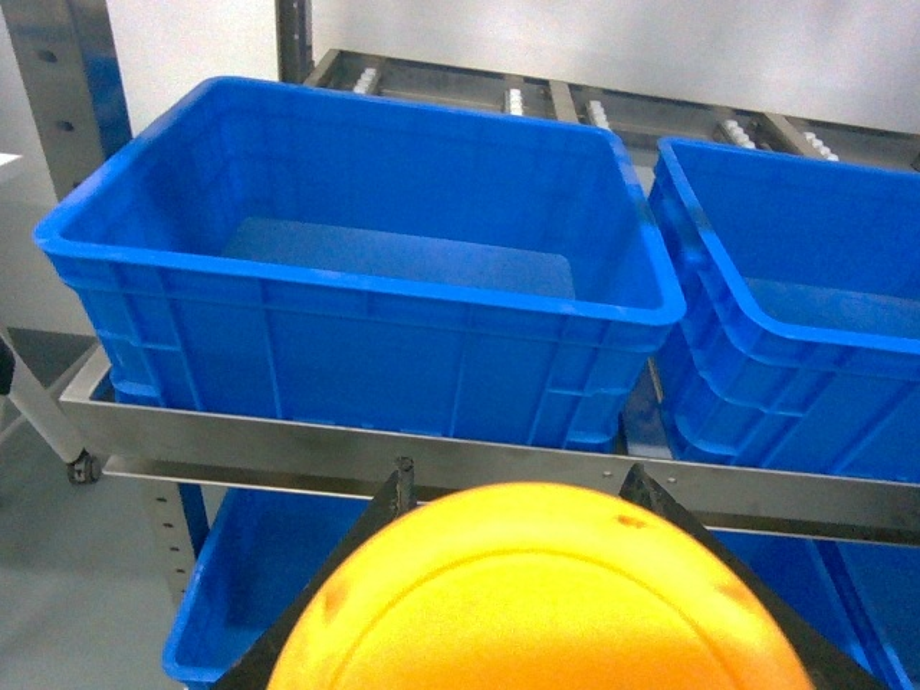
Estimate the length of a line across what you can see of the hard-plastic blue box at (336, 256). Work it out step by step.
Real size ≈ 42.1 cm
Edge pixels: (41, 225), (680, 293)
Size in the image = sqrt((680 - 41)^2 + (293 - 225)^2) = 643 px
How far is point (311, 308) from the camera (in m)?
0.377
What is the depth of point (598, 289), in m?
0.553
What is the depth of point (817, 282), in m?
0.708
